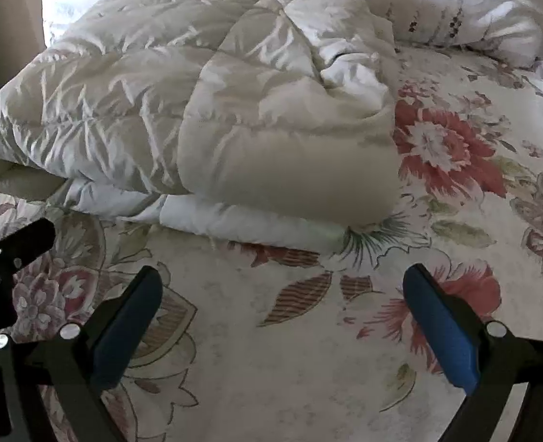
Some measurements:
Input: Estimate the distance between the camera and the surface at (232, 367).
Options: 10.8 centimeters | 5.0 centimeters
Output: 10.8 centimeters
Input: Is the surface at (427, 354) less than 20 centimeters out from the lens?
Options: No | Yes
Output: Yes
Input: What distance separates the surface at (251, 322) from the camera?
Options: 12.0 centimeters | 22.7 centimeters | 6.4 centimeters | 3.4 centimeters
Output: 12.0 centimeters
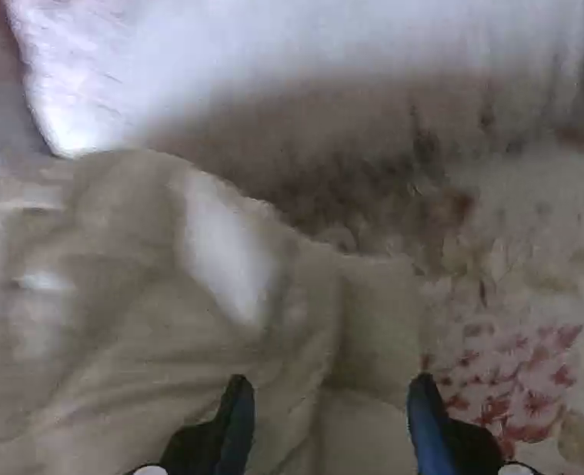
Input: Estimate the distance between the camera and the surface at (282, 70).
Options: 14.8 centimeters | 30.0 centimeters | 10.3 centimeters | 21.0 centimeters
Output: 21.0 centimeters
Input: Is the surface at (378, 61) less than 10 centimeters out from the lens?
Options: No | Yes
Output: No
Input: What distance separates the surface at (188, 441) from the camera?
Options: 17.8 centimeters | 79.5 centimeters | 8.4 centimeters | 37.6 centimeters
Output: 8.4 centimeters
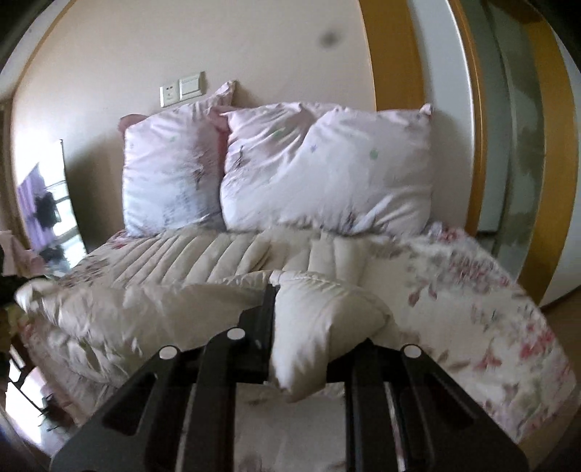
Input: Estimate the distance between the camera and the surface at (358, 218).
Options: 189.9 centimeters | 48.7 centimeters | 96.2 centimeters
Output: 48.7 centimeters
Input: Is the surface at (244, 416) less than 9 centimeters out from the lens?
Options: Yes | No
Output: No
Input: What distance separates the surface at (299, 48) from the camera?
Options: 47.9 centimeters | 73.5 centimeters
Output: 47.9 centimeters
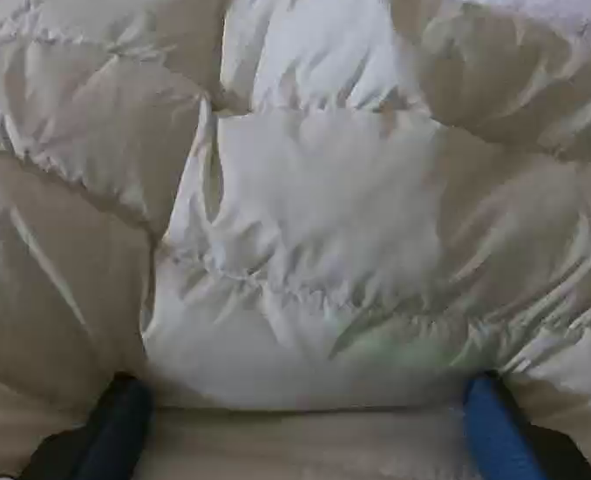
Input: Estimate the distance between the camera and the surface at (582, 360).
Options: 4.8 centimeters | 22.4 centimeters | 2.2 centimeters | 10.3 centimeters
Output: 10.3 centimeters
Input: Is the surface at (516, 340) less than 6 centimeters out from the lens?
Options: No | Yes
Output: No
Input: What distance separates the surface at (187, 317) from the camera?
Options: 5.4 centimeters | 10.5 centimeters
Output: 10.5 centimeters
